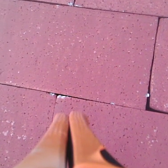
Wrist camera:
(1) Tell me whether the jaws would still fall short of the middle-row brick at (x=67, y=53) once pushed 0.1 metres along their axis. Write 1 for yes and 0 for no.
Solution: 1
